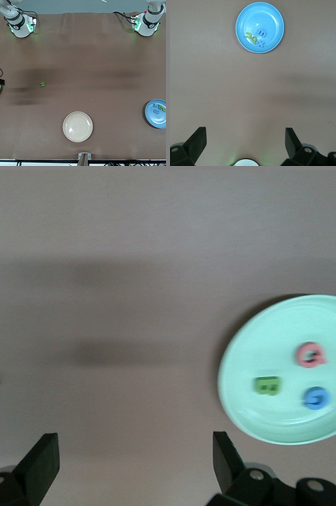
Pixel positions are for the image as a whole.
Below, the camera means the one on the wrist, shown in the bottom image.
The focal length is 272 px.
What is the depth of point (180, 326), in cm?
32.8
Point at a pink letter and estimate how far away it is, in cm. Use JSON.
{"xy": [311, 355], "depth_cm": 33.3}
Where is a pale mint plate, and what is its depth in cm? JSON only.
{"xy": [236, 401], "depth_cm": 34.7}
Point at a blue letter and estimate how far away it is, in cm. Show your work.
Position in the image: (315, 397)
Opposite edges: (303, 398), (328, 398)
Apparent size = 328 - 303 = 25 px
True size ≈ 3.1 cm
Distance from the camera = focal length * true size / apparent size = 272 * 3.1 / 25 = 33.7 cm
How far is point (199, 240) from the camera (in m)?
0.30
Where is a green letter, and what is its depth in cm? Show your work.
Position in the image: (268, 385)
Opposite edges: (253, 385), (280, 385)
Apparent size = 280 - 253 = 27 px
True size ≈ 3.4 cm
Distance from the camera = focal length * true size / apparent size = 272 * 3.4 / 27 = 34.3 cm
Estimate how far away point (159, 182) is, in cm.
27.9
